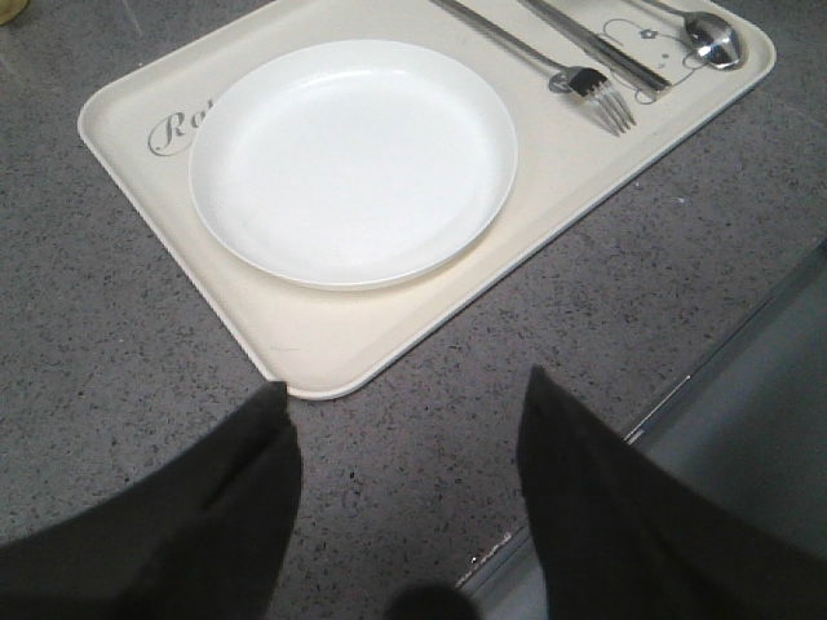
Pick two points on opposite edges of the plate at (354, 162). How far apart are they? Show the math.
Physical span ≈ 18.2 cm
Opposite edges: (190, 164), (516, 164)
Apparent span = 516 − 190 = 326 px
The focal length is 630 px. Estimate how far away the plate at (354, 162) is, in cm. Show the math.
Distance = focal length × physical span / apparent span = 630 × 18.2 / 326 = 35.2 cm
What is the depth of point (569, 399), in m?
0.11
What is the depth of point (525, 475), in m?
0.12
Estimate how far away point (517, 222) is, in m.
0.35
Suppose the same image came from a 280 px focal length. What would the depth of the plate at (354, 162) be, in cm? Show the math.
Distance = focal length × physical span / apparent span = 280 × 18.2 / 326 = 15.6 cm
